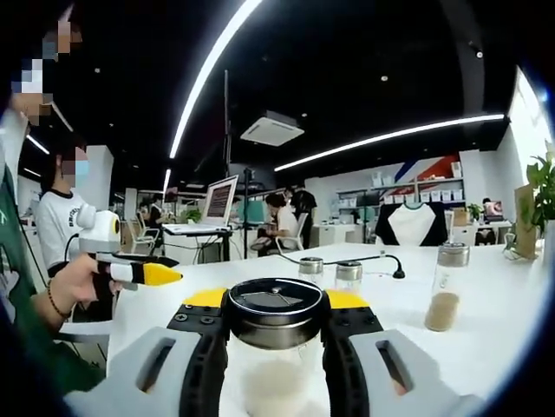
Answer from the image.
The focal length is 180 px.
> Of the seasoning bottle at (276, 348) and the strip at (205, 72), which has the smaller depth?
the seasoning bottle
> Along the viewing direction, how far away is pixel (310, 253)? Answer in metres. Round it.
0.8 meters
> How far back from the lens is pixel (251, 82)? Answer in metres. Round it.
2.1 meters
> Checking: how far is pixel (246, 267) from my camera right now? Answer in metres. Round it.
0.6 meters
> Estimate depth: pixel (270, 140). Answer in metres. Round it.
3.5 meters
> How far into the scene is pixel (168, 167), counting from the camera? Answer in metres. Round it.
4.6 meters
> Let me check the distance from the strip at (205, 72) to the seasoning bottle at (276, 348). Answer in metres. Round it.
2.3 meters
